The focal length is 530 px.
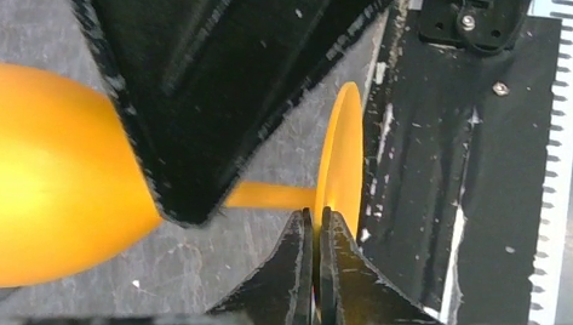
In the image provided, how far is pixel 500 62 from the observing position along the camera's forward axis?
0.361m

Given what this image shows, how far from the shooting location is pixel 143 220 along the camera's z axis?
0.572ft

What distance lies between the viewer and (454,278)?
329 millimetres

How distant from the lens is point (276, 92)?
0.352 ft

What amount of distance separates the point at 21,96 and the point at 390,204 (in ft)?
0.802

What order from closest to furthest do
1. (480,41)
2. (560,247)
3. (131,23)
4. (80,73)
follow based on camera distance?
(131,23)
(560,247)
(480,41)
(80,73)

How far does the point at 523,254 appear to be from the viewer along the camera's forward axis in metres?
0.323

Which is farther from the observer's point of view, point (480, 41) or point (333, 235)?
point (480, 41)

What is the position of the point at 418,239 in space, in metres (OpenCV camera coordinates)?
(0.088, 0.051, 0.342)

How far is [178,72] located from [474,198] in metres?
0.283

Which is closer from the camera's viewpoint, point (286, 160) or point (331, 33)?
point (331, 33)

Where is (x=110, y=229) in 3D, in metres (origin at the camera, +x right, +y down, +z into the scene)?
(-0.055, 0.021, 0.171)

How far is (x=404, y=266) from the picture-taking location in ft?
1.116

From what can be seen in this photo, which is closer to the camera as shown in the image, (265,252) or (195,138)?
(195,138)

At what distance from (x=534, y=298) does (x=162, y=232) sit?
10.00 inches

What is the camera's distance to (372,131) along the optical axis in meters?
0.371

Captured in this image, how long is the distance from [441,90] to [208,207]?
11.16 inches

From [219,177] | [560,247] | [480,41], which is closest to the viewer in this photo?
[219,177]

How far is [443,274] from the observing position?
0.333m

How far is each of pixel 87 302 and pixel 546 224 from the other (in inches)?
12.47

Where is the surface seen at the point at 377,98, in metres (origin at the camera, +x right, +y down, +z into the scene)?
(0.066, -0.046, 0.376)

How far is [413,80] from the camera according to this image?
14.71 inches

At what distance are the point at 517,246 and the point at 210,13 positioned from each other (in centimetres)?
29.2
